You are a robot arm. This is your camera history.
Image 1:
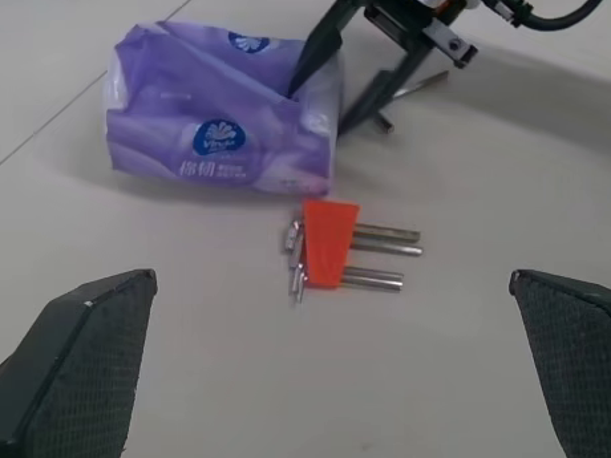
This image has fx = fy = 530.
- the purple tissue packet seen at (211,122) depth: 27 centimeters.
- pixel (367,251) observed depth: 26 centimeters.
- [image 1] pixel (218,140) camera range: 27 centimeters.
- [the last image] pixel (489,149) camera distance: 31 centimeters.
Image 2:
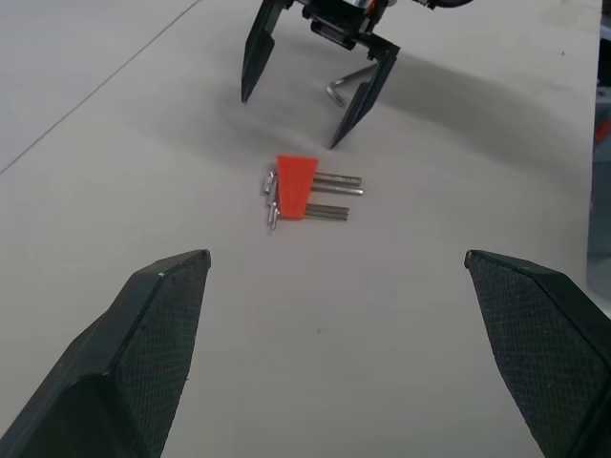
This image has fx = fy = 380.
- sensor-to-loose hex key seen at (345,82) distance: 32 centimeters.
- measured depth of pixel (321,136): 29 centimeters.
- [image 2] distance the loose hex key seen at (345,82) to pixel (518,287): 28 centimeters.
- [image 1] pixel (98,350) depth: 7 centimeters.
